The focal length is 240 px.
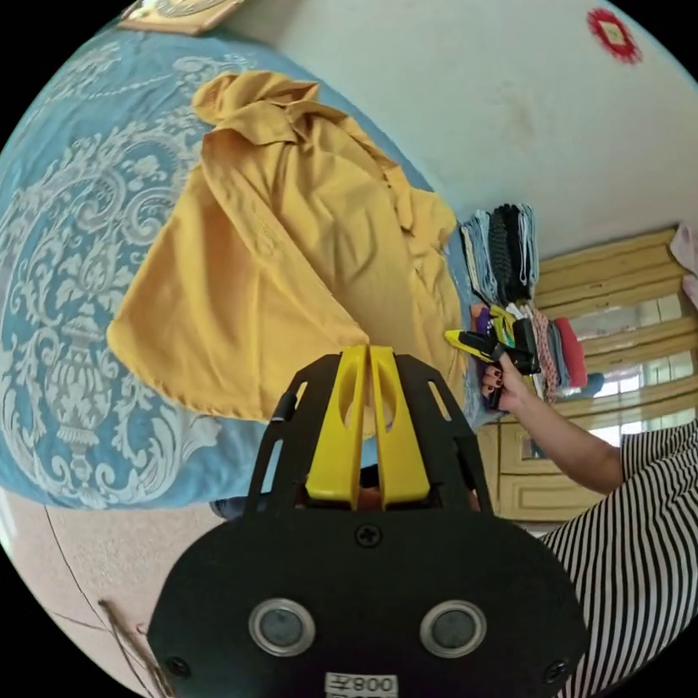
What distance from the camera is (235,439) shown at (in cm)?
22.6

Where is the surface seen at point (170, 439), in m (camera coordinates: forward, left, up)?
(0.181, 0.172, -0.083)

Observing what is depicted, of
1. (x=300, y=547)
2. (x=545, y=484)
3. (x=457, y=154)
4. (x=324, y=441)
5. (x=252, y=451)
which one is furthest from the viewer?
(x=545, y=484)

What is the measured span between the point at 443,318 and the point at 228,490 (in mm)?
613

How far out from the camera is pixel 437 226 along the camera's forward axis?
0.63 meters

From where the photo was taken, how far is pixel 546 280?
1.32 meters

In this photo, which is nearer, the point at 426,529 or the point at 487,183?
the point at 426,529

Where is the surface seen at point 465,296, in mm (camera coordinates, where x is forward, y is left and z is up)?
(902, -481, 224)

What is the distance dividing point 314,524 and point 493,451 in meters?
1.98

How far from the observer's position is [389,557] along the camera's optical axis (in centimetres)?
4.1

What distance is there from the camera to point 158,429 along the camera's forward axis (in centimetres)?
17.6

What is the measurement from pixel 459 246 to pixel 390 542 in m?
1.23

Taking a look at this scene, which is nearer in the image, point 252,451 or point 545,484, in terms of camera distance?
point 252,451

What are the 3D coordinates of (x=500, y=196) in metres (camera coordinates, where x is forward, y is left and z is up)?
(0.923, -0.761, 0.800)

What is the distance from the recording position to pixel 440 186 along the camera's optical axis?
37.27 inches

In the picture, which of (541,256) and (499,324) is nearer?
(499,324)

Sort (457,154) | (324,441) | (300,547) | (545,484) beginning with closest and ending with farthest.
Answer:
(300,547) < (324,441) < (457,154) < (545,484)

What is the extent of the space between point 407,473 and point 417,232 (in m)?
0.69

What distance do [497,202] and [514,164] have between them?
0.851 feet

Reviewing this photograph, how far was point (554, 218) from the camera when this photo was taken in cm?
96.5

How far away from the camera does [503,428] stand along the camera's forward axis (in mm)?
1495

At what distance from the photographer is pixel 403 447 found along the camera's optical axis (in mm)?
71

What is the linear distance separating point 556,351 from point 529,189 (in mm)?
848
